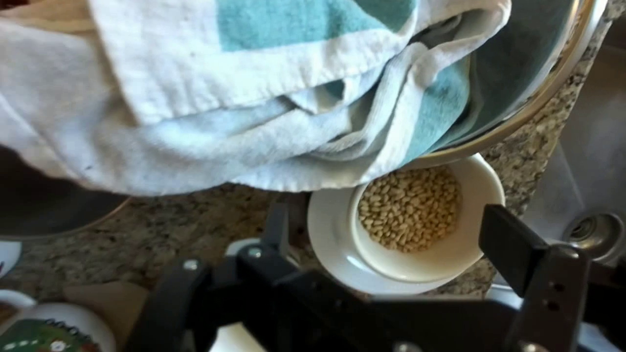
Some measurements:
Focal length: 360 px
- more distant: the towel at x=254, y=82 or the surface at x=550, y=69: the surface at x=550, y=69
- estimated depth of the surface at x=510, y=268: 135mm
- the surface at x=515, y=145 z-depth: 340mm
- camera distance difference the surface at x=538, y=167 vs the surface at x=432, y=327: 265mm
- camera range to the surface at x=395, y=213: 330mm
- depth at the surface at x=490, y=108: 264mm
